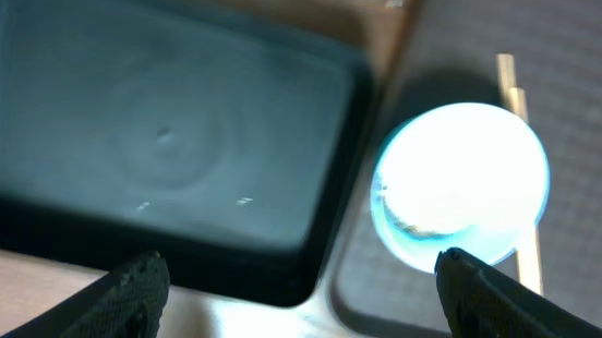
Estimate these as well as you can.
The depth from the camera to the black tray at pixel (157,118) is 25.6 centimetres.
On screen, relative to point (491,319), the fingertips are higher.
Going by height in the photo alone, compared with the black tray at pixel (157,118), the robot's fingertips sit lower.
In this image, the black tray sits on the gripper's left.
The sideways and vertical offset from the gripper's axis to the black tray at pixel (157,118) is 10.2 centimetres left and 2.5 centimetres down.
